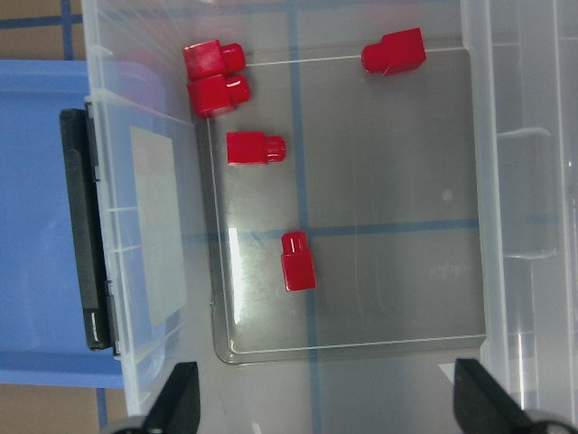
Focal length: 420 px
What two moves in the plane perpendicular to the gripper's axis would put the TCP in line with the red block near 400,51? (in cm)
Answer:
right by 9.0, then up by 18.8
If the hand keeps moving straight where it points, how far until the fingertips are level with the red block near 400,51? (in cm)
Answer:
26.5
